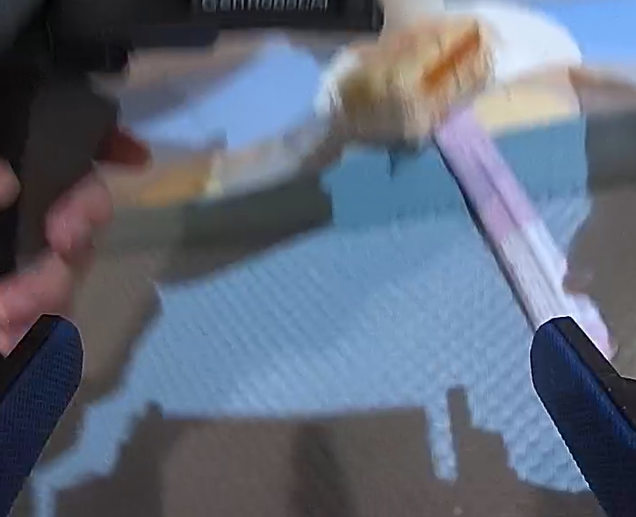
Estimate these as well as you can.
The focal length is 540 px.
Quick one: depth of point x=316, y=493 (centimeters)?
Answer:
~18 cm
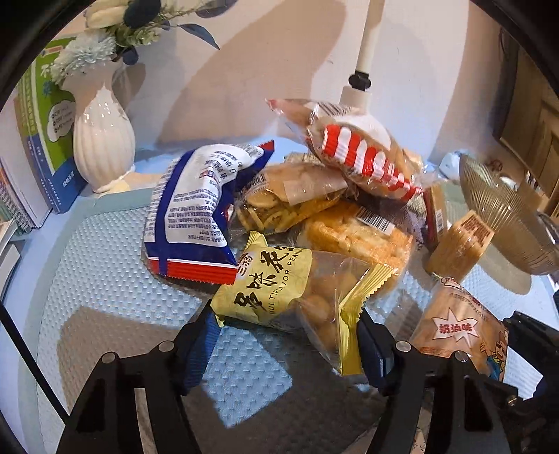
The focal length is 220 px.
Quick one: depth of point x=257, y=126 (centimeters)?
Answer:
~33 cm
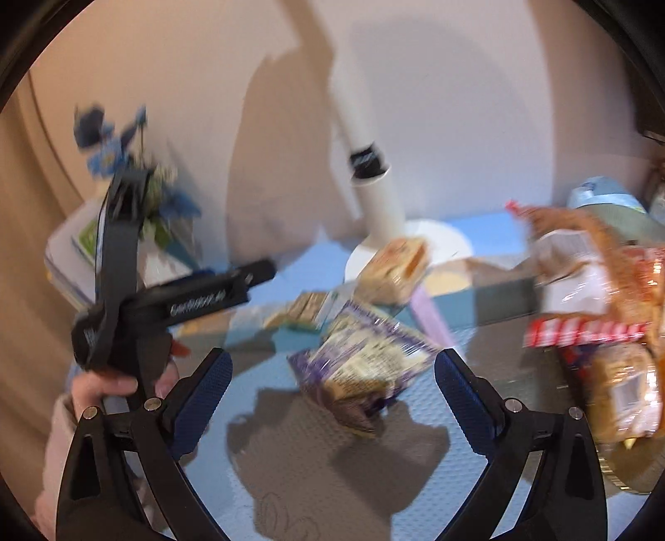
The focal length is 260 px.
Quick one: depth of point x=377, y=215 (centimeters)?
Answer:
~29 cm
